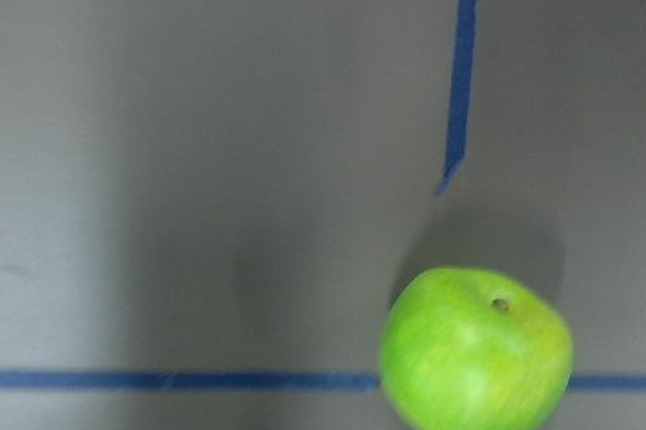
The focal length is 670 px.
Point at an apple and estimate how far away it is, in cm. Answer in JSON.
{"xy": [475, 348], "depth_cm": 27.6}
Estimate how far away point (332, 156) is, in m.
0.322
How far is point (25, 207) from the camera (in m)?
0.310
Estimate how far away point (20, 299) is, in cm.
31.7
